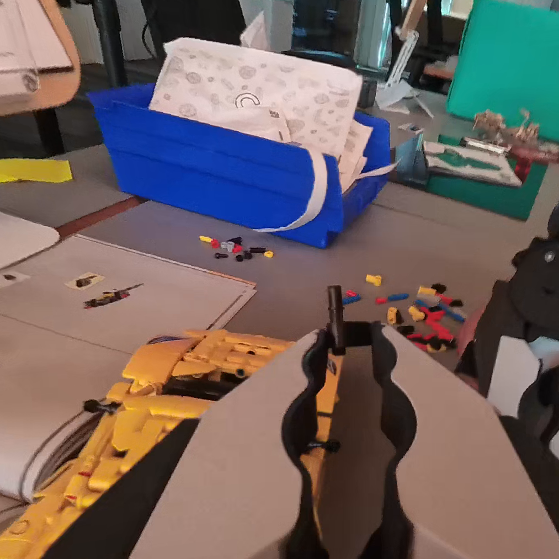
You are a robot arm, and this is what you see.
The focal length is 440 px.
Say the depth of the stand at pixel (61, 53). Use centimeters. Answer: Estimated at 45.0 cm.
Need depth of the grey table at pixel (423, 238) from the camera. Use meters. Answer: The camera is 0.564 m from the grey table at pixel (423, 238).
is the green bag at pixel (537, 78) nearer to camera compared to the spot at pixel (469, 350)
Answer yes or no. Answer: No.
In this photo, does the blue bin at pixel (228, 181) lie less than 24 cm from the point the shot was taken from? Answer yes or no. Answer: No.
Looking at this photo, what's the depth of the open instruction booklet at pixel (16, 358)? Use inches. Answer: Estimated at 12.4 in.
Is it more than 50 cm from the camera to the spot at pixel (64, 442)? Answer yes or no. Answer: No.
